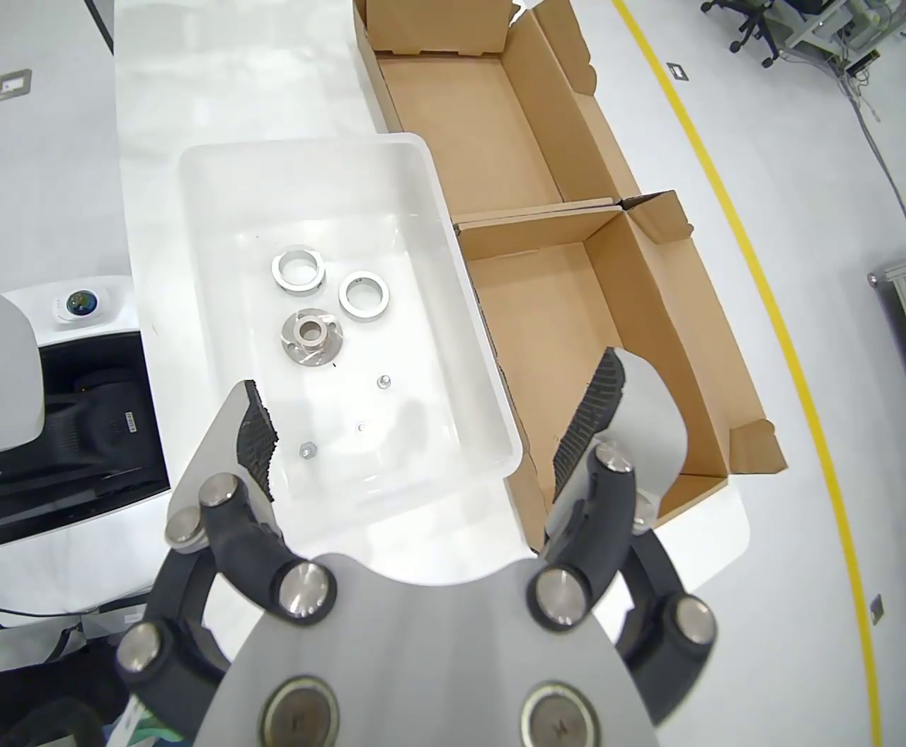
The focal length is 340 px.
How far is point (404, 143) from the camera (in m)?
0.29
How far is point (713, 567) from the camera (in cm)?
38.3
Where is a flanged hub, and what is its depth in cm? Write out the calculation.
Position in the image: (308, 337)
Edges: (281, 337), (342, 337)
Size in the image = 342 - 281 = 61 px
Actual size ≈ 5.5 cm
Distance = focal length · actual size / size in the image = 340 · 5.5 / 61 = 30.7 cm
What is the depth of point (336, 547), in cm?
30.0
